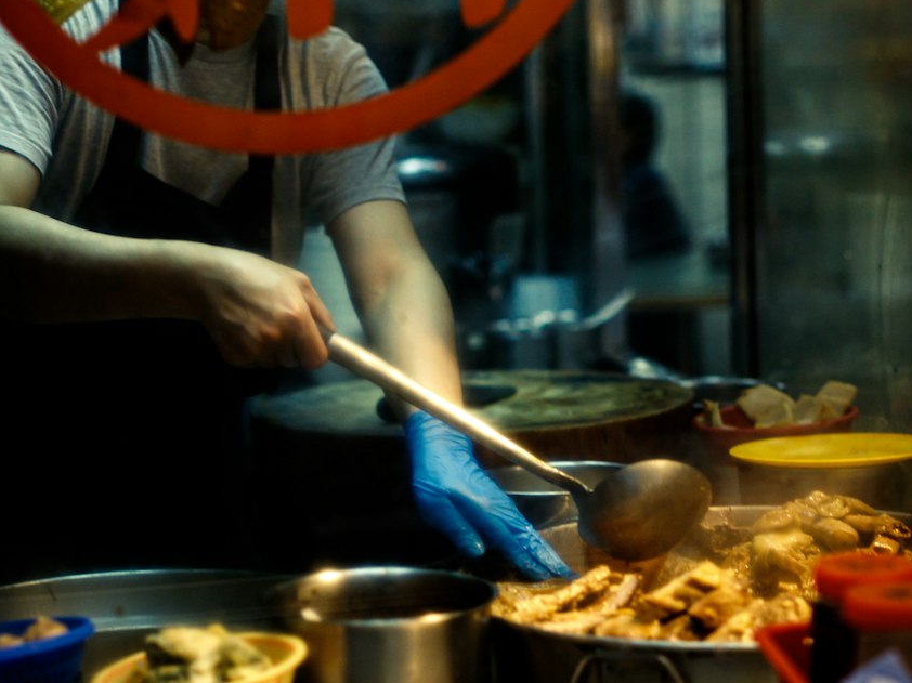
the depth at the yellow plastic plate? Tell me briefly.
Answer: About 199 cm from the camera.
What distance is there between the stainless steel container @ (x=390, y=659) and the metal ladle @ (x=600, y=508)? Tell me briefly.
Answer: ~34 cm
Where along the depth axis is the spot at pixel (x=848, y=658), counting from the camera? Tell me briefly.
Answer: Around 140 cm.
Where along the depth axis is the stainless steel pot @ (x=642, y=666), counting from the camera? Tell me briefly.
Answer: 151 cm, roughly.
How far back from the lens is the metal ladle? Tell me briefly.
Answer: About 179 cm from the camera.
dist the pan of fried food @ (x=681, y=614) to the spot at pixel (x=27, y=215)? Tell me briefly.
Answer: My estimate is 67 cm.
